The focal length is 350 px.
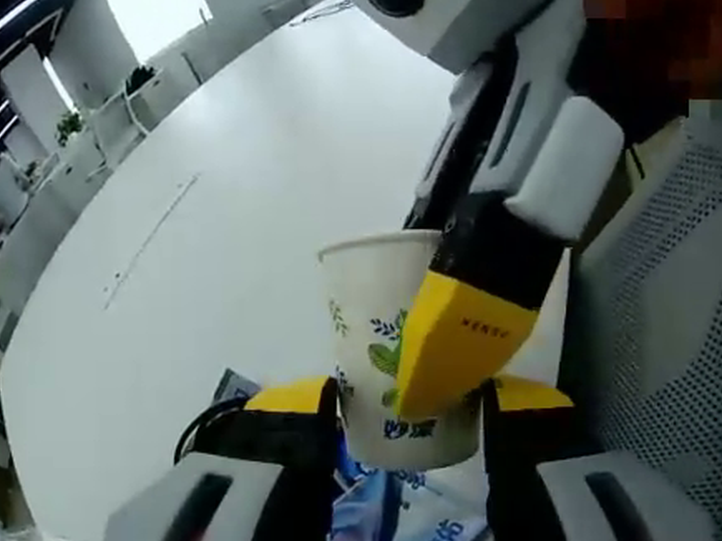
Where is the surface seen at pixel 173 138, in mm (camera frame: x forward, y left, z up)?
(780, 506, 322)

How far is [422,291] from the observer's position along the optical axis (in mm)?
89

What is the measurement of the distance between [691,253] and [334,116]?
1.584 ft

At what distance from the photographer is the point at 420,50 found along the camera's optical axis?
0.377 ft

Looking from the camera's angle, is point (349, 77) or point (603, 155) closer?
point (603, 155)

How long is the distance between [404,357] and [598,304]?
0.576 feet

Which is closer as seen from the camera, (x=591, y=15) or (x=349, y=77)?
(x=591, y=15)

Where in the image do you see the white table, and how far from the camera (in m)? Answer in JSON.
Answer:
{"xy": [234, 196], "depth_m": 0.455}

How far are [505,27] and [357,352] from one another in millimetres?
114

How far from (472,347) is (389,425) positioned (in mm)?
44

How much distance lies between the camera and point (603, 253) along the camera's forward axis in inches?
7.78

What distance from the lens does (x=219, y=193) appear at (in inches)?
18.86

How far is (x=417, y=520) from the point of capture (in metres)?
0.165

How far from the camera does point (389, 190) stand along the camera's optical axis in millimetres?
346

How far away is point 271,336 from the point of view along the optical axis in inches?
11.59

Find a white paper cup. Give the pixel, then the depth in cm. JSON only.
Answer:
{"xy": [365, 329], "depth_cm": 10.8}

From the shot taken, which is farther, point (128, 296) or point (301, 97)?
point (301, 97)

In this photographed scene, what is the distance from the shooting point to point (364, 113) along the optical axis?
0.462 meters

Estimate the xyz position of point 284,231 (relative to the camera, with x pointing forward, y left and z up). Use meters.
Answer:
(0.369, 0.082, 0.040)

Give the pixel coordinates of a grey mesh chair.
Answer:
[714,329]
